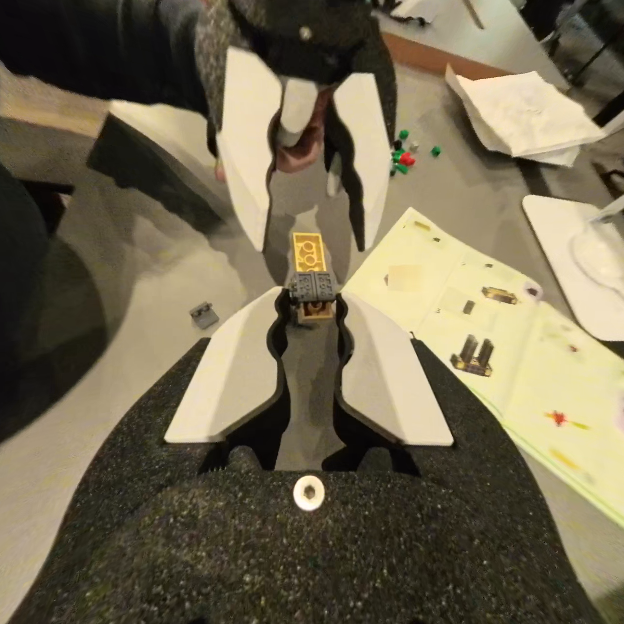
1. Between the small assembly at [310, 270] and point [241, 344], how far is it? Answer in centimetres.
approx. 6.2 cm
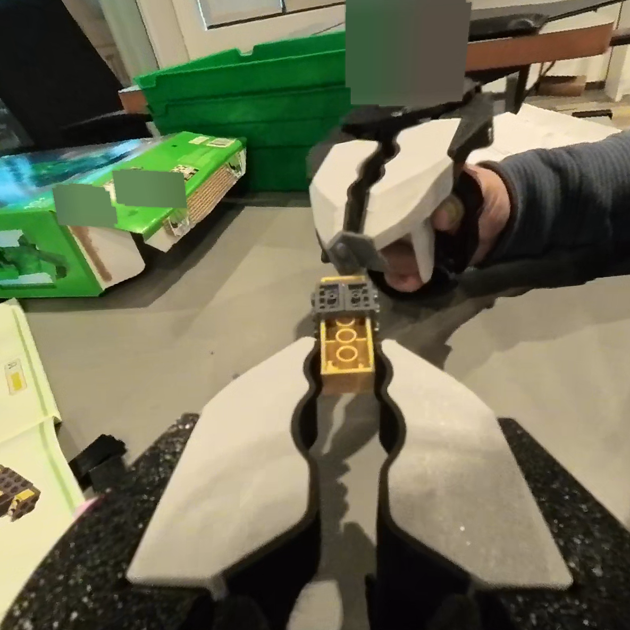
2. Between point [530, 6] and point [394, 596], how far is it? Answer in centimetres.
approx. 94.2 cm
